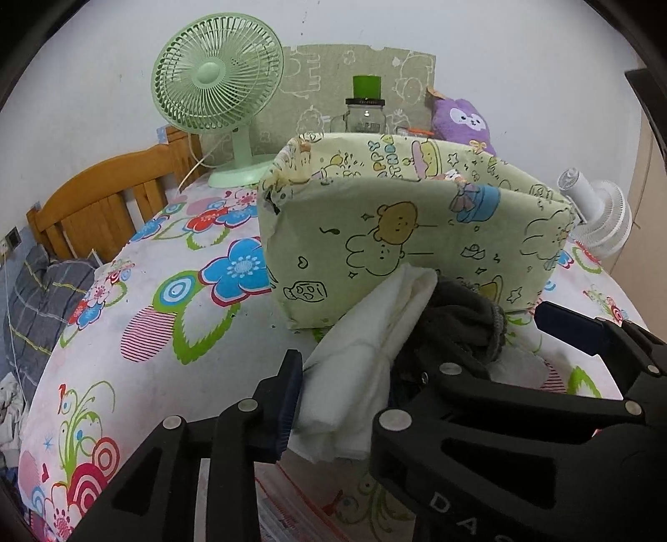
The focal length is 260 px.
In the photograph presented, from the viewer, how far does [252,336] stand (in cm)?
16.4

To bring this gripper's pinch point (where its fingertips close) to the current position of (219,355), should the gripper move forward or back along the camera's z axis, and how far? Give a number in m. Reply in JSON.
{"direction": "forward", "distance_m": 0.021}

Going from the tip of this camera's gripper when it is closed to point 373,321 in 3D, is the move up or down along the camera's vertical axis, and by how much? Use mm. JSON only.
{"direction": "up", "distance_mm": 24}

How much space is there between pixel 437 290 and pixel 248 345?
0.392 feet

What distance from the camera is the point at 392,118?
0.487 metres

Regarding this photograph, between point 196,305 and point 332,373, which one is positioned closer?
point 332,373

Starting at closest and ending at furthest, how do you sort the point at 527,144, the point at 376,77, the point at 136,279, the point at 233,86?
the point at 136,279
the point at 233,86
the point at 376,77
the point at 527,144

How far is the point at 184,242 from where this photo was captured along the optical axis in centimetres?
26.3

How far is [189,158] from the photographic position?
47.1 centimetres

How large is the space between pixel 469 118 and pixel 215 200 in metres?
0.529

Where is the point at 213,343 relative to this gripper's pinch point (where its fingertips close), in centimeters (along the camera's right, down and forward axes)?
(-8.4, 0.1, 2.9)

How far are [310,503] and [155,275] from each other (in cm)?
24.6

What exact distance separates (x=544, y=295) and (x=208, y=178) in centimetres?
56.8

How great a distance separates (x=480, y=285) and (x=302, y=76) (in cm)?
56.4

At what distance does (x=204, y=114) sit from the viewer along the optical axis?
282 millimetres

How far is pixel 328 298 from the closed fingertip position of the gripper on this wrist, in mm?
32

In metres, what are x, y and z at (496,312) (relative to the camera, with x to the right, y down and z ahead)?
(0.086, 0.011, 0.118)

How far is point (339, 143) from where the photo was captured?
212mm

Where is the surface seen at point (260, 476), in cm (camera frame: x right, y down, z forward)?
(-3.7, 9.1, 9.8)

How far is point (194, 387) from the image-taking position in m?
0.134

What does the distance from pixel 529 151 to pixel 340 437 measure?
84.7 cm

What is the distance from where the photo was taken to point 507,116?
0.451 meters

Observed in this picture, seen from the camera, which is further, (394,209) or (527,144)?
(527,144)

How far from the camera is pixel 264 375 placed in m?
0.142

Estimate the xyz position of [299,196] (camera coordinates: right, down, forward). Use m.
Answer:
(-0.015, -0.038, 0.097)

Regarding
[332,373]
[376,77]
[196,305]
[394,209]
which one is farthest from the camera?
[376,77]

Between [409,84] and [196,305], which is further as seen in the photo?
[409,84]
